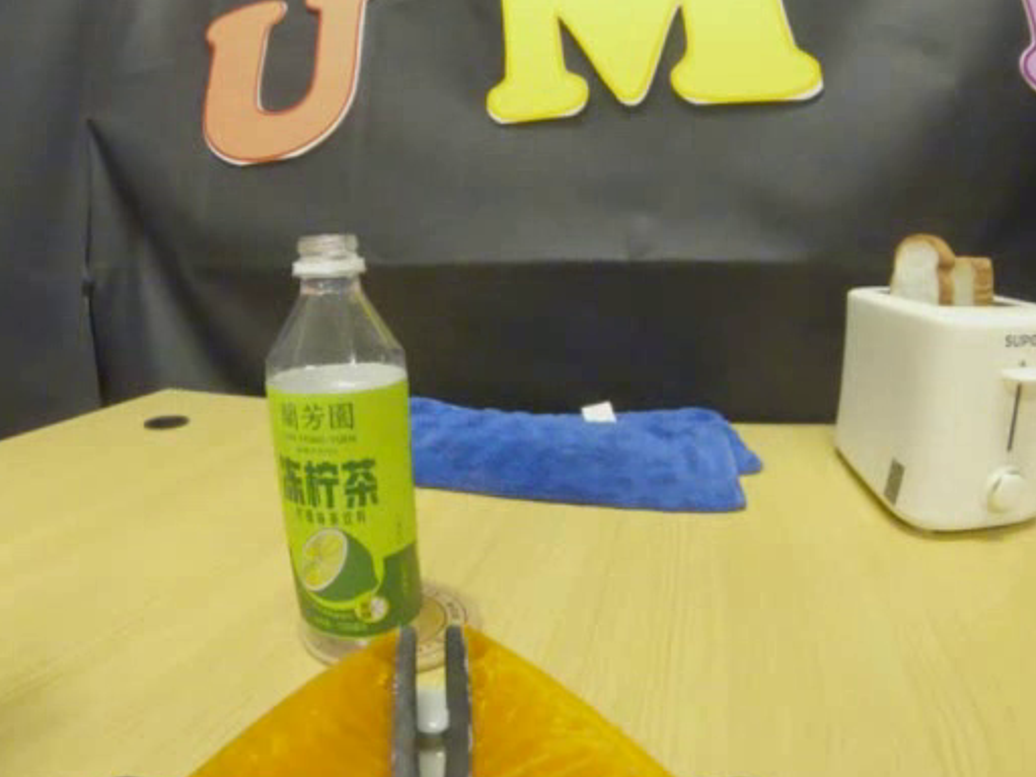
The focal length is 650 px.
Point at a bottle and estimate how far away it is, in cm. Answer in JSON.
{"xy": [331, 366], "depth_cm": 24.6}
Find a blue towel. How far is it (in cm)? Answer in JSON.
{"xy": [655, 461], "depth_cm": 51.0}
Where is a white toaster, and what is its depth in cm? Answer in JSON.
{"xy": [953, 370], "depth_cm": 30.3}
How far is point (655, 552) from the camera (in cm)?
37.4
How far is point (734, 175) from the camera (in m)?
0.559
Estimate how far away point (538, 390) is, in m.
0.706
